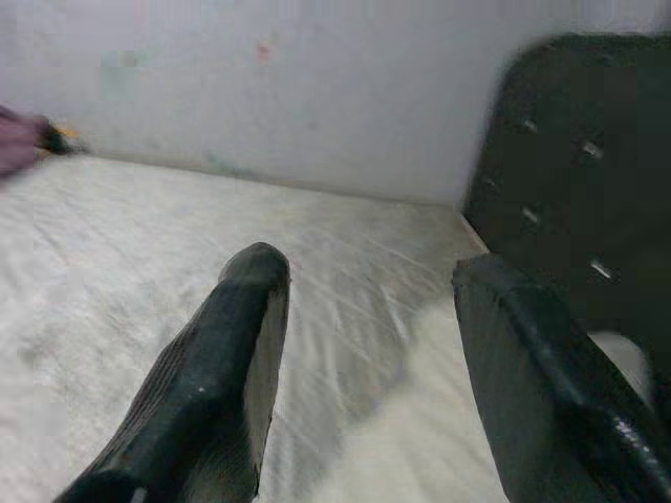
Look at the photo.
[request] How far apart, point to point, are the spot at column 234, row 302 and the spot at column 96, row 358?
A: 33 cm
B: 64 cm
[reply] B: 64 cm
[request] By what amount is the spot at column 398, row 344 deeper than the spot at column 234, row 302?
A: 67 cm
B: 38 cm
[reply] A: 67 cm
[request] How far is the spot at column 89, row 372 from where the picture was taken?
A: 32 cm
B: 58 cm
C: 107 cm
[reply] B: 58 cm
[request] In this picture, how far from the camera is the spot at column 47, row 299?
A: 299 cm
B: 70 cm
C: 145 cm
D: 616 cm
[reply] B: 70 cm
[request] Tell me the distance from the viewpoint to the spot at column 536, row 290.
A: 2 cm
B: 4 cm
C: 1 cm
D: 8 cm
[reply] D: 8 cm
